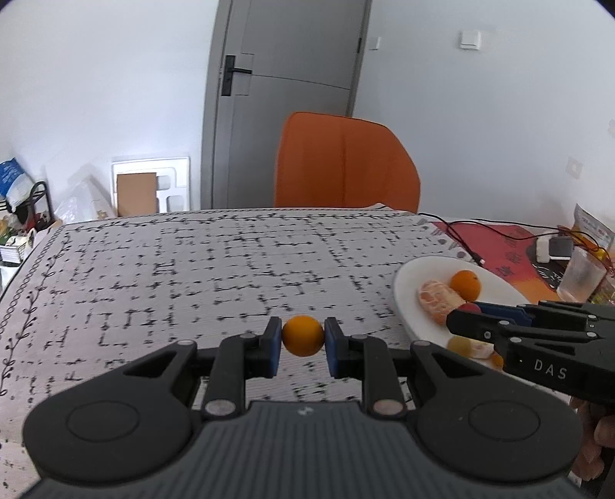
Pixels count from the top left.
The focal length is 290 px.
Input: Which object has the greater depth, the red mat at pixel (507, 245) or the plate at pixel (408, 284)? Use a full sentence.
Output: Between the red mat at pixel (507, 245) and the plate at pixel (408, 284), the object deeper in the scene is the red mat.
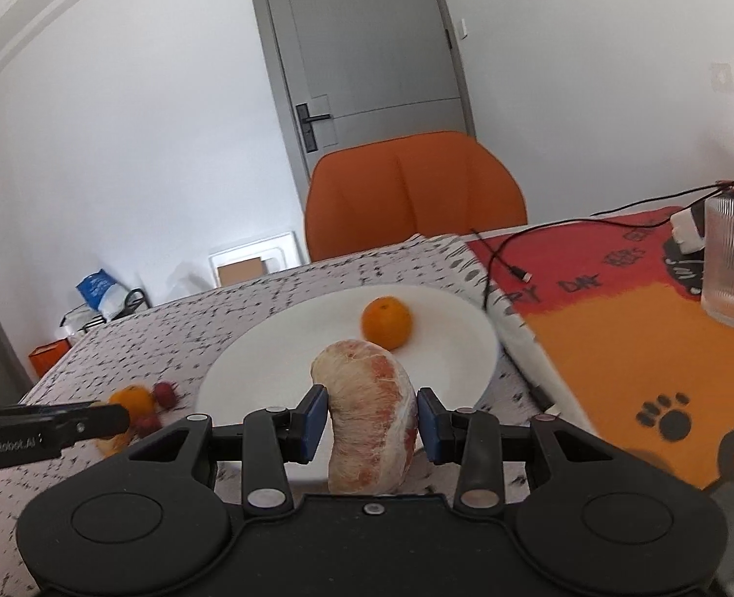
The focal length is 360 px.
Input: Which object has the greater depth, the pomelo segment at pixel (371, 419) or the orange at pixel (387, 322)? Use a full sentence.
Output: Between the pomelo segment at pixel (371, 419) and the orange at pixel (387, 322), the object deeper in the scene is the orange.
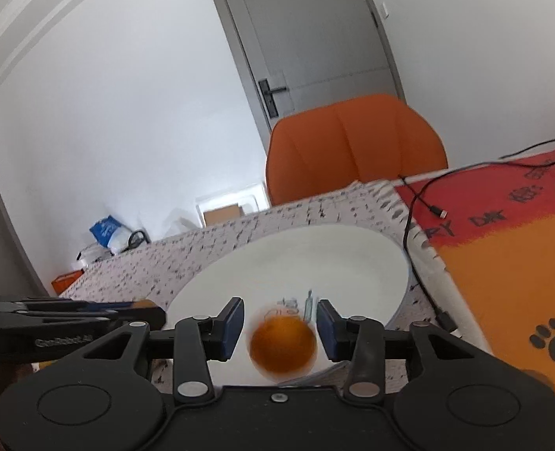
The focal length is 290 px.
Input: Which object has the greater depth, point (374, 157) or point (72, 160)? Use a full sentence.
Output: Between point (374, 157) and point (72, 160), the object deeper in the scene is point (72, 160).
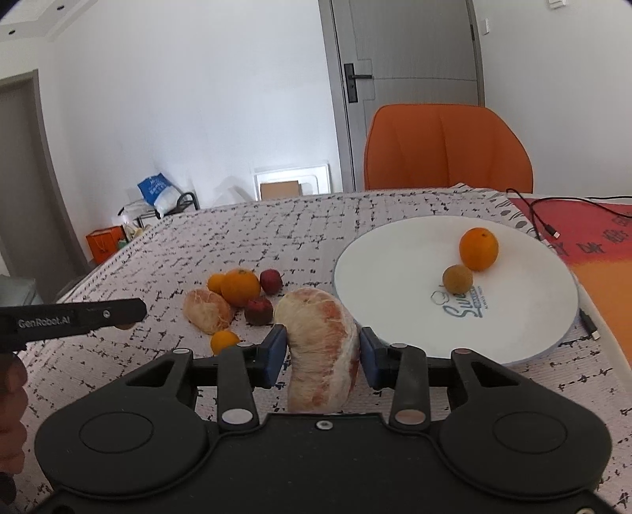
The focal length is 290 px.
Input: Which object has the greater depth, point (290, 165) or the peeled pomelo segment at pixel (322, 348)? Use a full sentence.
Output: Between point (290, 165) and the peeled pomelo segment at pixel (322, 348), the object deeper in the scene is point (290, 165).
